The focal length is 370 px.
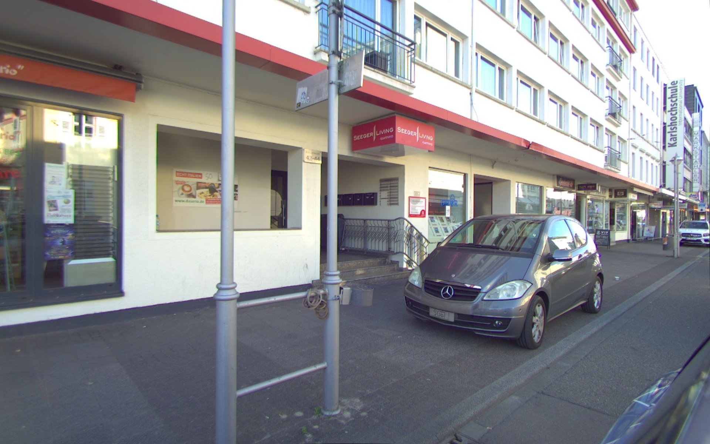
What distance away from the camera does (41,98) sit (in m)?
4.45

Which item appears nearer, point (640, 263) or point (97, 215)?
point (97, 215)

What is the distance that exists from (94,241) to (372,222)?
6377 mm

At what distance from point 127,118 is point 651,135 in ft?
125

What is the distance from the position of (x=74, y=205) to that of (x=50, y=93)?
1.33 metres

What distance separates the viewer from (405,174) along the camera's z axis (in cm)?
908

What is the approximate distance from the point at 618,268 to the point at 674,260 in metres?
4.57

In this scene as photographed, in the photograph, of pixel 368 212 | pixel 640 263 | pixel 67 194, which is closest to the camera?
pixel 67 194

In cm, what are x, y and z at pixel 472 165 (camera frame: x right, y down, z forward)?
(370, -152, 1115)

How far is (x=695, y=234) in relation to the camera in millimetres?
23211

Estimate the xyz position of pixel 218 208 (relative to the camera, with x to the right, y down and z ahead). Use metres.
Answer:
(-2.84, -0.18, 7.94)

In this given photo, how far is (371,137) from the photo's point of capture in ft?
23.7

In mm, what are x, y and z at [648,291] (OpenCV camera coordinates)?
(6300, 1499, 7768)

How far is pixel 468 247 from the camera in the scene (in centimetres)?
507

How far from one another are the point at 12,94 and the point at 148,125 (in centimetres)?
142

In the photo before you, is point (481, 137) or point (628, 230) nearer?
point (481, 137)

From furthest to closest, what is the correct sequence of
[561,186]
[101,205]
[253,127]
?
1. [561,186]
2. [253,127]
3. [101,205]

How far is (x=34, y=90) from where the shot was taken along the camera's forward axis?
172 inches

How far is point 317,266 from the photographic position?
23.7ft

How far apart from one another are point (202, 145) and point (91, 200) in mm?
3075

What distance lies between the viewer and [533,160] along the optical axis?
497 inches

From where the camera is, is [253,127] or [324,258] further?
[324,258]

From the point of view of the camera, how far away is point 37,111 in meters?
4.44
